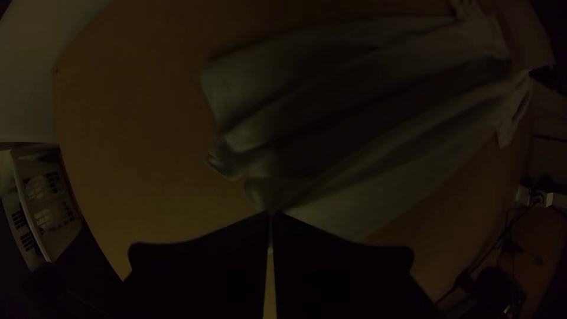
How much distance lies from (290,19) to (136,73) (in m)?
0.188

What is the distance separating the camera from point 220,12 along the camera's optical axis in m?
0.180

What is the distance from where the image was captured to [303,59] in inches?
6.72

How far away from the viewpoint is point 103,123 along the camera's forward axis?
0.643 feet

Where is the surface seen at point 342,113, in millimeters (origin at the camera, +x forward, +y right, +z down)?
(176, 65, -45)

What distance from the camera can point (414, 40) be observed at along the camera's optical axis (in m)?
0.158

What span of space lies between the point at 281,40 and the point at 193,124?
0.126 meters

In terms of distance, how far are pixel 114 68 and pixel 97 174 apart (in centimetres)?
14.5

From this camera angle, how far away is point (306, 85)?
170 millimetres

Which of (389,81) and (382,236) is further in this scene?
(382,236)

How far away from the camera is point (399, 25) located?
0.166 m

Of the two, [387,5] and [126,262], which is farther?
[126,262]

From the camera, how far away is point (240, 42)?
18.6cm

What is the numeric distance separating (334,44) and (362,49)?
2.9cm

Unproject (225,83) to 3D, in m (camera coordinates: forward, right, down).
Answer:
(0.182, -0.043, -0.075)

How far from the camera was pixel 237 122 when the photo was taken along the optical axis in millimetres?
179

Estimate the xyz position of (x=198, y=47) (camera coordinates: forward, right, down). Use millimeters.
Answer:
(186, -78, -124)

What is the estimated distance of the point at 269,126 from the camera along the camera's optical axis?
0.584 feet

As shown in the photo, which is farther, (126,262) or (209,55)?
(126,262)

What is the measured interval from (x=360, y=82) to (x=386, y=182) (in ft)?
0.345

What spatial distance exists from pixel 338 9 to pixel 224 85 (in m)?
0.163
